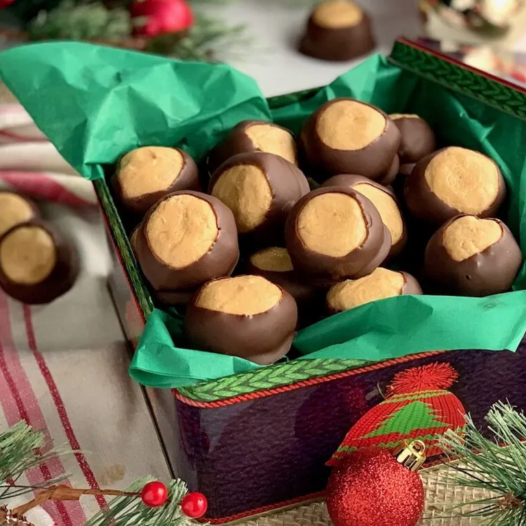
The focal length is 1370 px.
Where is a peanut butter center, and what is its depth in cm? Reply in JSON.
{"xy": [240, 295], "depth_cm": 41.9}
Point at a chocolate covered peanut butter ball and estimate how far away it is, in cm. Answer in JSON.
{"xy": [242, 319], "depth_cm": 41.4}
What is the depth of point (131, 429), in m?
0.48
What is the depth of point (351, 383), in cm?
42.4
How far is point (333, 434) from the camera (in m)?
0.44
